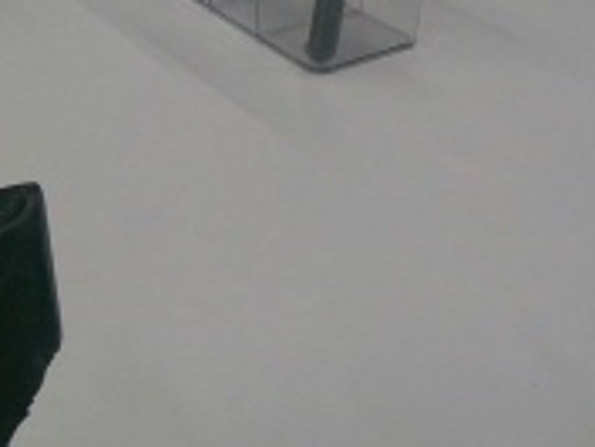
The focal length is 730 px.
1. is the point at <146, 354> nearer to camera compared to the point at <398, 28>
Yes
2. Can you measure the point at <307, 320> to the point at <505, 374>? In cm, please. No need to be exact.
~5 cm
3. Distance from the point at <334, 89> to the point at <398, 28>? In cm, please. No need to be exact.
~5 cm
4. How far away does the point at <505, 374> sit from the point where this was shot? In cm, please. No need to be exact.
~17 cm
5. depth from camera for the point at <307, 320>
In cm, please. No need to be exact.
~19 cm
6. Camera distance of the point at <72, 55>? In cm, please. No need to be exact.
~31 cm
